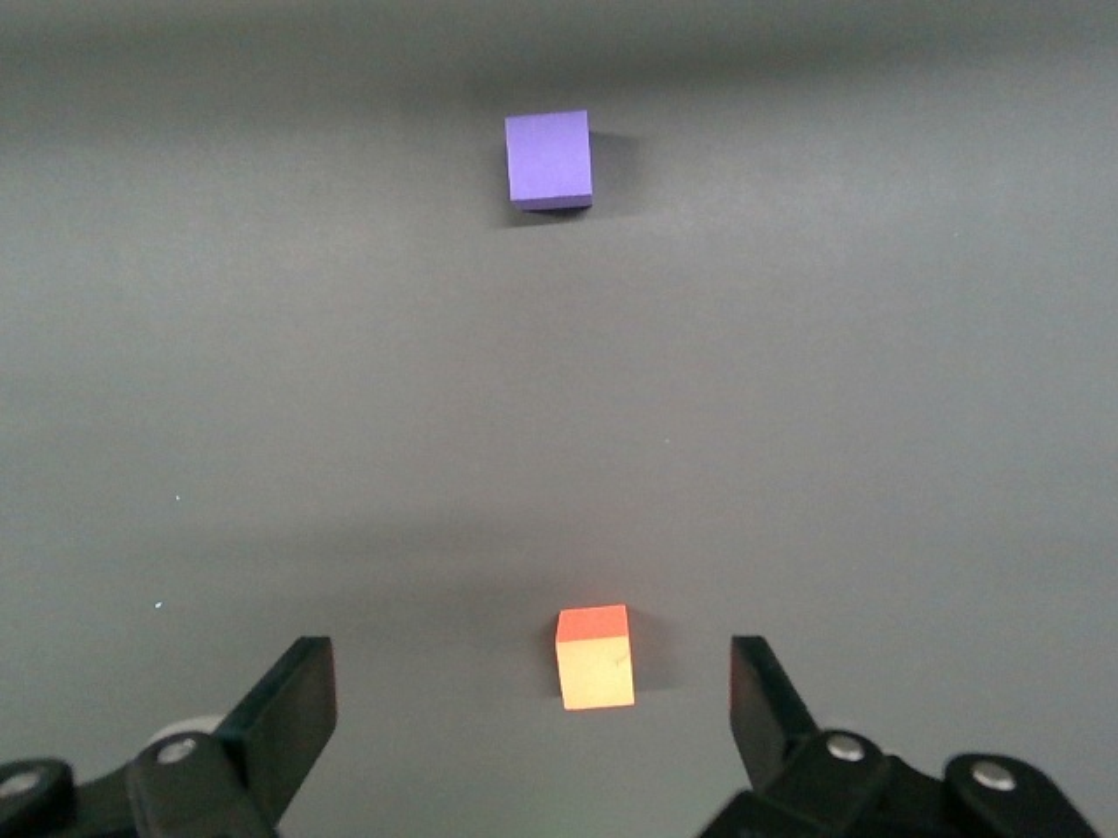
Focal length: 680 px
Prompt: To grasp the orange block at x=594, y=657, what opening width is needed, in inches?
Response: about 2.6 in

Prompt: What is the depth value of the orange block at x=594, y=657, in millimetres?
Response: about 569 mm

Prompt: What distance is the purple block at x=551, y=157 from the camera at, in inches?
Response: about 19.9 in

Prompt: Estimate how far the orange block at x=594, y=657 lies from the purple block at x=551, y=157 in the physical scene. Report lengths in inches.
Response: about 15.9 in

